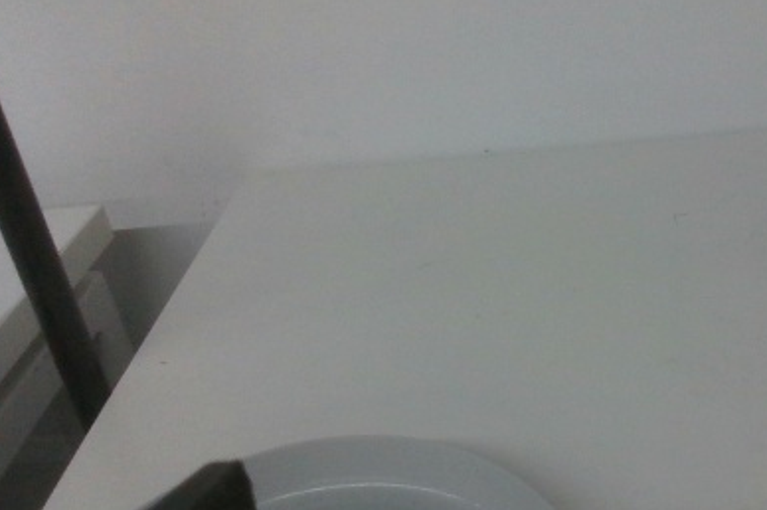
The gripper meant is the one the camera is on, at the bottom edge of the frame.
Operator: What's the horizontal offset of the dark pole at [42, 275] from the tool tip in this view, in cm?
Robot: left by 21.7 centimetres
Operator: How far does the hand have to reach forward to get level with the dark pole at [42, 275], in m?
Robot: approx. 0.287 metres
